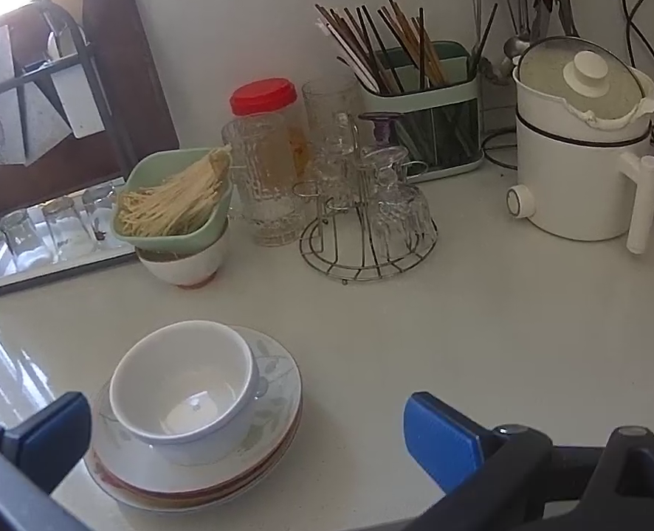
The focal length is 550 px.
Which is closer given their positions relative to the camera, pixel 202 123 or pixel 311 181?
pixel 311 181

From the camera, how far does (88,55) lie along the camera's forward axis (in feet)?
1.81

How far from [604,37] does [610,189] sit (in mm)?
402

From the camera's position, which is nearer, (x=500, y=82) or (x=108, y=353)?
(x=108, y=353)

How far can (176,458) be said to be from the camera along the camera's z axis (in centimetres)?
38.5

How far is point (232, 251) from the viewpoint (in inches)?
27.71

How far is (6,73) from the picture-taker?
54.2 centimetres

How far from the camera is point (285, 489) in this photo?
1.353 feet

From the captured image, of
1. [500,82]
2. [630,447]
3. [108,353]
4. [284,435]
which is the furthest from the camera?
[500,82]

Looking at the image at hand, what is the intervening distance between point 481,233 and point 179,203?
1.184ft

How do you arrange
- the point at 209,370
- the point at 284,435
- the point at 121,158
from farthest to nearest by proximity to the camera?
the point at 121,158, the point at 209,370, the point at 284,435

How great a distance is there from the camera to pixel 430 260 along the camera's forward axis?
62.7 centimetres

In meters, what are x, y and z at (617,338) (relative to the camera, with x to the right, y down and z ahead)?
(0.291, 0.070, 0.484)

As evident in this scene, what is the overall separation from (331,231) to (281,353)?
0.853 feet

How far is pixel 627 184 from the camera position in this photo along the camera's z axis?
549mm

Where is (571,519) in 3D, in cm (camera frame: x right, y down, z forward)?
(3.4, 3.3, 6.2)

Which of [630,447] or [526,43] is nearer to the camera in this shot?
[630,447]

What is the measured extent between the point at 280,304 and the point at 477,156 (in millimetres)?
381

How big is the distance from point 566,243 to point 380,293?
0.24 m

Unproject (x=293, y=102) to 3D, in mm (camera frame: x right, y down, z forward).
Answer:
(-42, -220, 709)

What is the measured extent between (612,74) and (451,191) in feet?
0.91

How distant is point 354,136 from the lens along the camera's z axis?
0.63 meters

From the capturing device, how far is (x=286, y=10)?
707mm
